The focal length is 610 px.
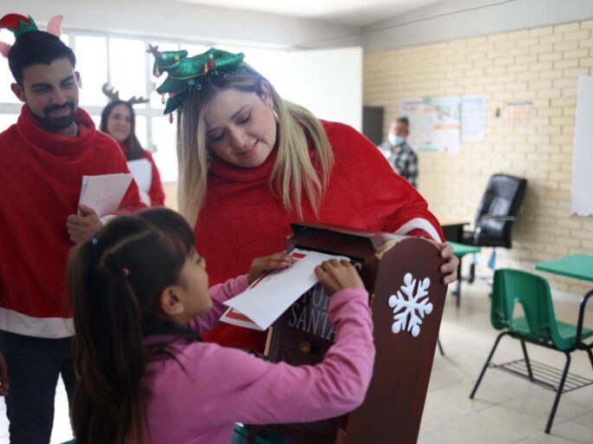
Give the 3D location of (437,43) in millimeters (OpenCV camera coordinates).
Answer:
(1447, -1836, 6291)

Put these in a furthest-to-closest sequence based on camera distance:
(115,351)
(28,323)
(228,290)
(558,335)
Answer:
1. (558,335)
2. (28,323)
3. (228,290)
4. (115,351)

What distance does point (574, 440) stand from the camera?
110 inches

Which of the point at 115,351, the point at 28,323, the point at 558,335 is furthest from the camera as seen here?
the point at 558,335

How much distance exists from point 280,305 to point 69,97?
945 mm

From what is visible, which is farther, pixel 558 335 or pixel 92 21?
pixel 92 21

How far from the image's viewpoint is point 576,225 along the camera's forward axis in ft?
17.1

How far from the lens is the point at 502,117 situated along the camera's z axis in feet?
18.8

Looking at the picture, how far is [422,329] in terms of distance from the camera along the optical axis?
116 cm

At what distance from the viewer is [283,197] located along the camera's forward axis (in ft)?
4.81

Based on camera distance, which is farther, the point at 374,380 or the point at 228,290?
the point at 228,290

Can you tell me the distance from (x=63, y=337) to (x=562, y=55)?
4.88 meters

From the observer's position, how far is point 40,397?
5.19ft

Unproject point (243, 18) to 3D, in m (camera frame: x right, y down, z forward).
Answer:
(-0.56, -2.14, 6.40)

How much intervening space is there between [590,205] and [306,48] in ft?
11.5

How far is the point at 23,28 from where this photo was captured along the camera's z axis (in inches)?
63.3

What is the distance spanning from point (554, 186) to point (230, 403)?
501cm

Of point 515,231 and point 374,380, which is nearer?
point 374,380

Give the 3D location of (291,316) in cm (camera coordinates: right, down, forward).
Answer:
(-1, 18, 119)

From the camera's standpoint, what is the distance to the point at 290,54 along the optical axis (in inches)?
269

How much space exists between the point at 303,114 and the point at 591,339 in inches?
145

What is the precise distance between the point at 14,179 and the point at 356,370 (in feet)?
3.52

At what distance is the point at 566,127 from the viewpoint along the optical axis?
5193mm
